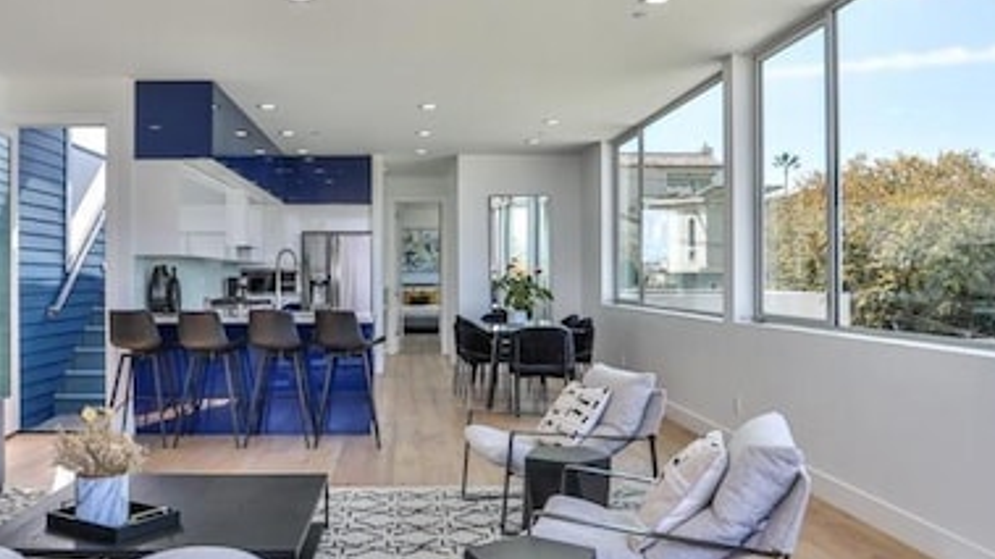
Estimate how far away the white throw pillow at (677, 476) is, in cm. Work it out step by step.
Edges: (720, 430), (653, 532)
Real span ~ 39.6 cm
Apparent span = sqrt((720 - 653)**2 + (532 - 430)**2) = 122 px
Focal length ~ 840 px
Depth = focal length * real span / apparent span = 840 * 39.6 / 122 = 272.7 cm
